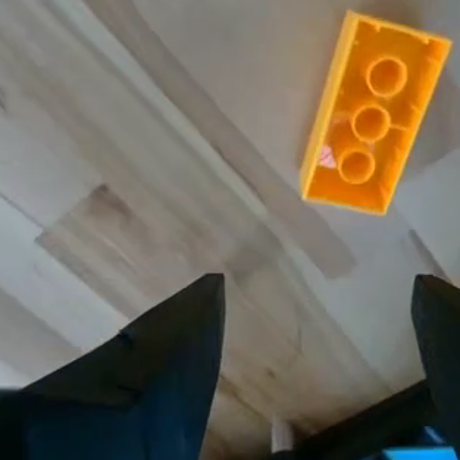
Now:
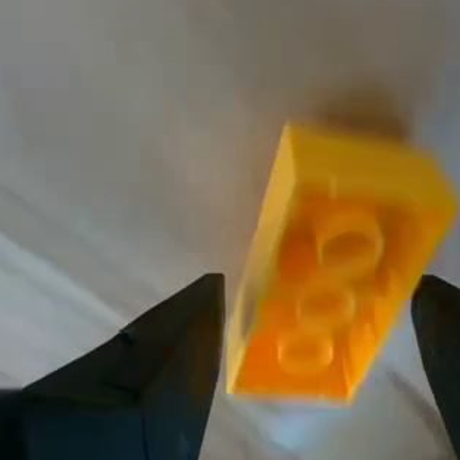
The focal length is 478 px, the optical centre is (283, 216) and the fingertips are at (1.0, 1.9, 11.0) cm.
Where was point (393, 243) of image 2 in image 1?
[413, 76]
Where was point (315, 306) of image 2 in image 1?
[363, 123]
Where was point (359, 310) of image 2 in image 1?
[391, 133]
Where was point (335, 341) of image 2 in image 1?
[376, 157]
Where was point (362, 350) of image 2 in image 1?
[393, 167]
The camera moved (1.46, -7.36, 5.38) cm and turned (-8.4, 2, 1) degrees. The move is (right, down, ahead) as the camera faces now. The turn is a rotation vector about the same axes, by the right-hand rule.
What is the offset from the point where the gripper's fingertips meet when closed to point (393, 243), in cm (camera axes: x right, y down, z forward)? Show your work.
Same point in image 1: (413, 76)
Lens distortion: small
Without the rotation = (413, 76) rotated by (8.4, -2, -1) degrees = (399, -5)
Disparity in y = -5 − 243 = -248 px
Pixels from centre = -5 − 216 = -221 px
Depth = (focal length × move down − pixels from centre × move ahead) ÷ disparity = (478 × (-7.36) − (-221) × 5.38) ÷ (-248) = (-3518.08 − (-1188.98)) ÷ (-248) = -2329.1 ÷ (-248) = 9.4 cm
Right of the camera = (x − centre x) × depth ÷ focal length = (393 − 283) × 9.4 ÷ 478 = 2.2 cm
Down from the camera = (y − centre y) × depth ÷ focal length = (243 − 216) × 9.4 ÷ 478 = 0.5 cm
From the fingertips = (right, down, depth) − fingertips = (2.2, 0.5, 9.4) − (1.0, 1.9, 11.0) = (1.2, -1.4, -1.6) cm
If I closed now, would that point be between the fingertips? no
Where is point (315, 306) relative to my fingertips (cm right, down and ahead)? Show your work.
Same point in image 1: (363, 123)
Lens distortion: small
Without the rotation = (363, 123) rotated by (8.4, -2, -1) degrees = (346, 47)
Disparity in y = 47 − 306 = -259 px
Pixels from centre = 47 − 216 = -169 px
Depth = (focal length × move down − pixels from centre × move ahead) ÷ disparity = (478 × (-7.36) − (-169) × 5.38) ÷ (-259) = (-3518.08 − (-909.22)) ÷ (-259) = -2608.86 ÷ (-259) = 10.1 cm
Right of the camera = (x − centre x) × depth ÷ focal length = (315 − 283) × 10.1 ÷ 478 = 0.7 cm
Down from the camera = (y − centre y) × depth ÷ focal length = (306 − 216) × 10.1 ÷ 478 = 1.9 cm
From the fingertips = (right, down, depth) − fingertips = (0.7, 1.9, 10.1) − (1.0, 1.9, 11.0) = (-0.3, 0.0, -0.9) cm
If I closed now, would that point be between the fingertips? yes
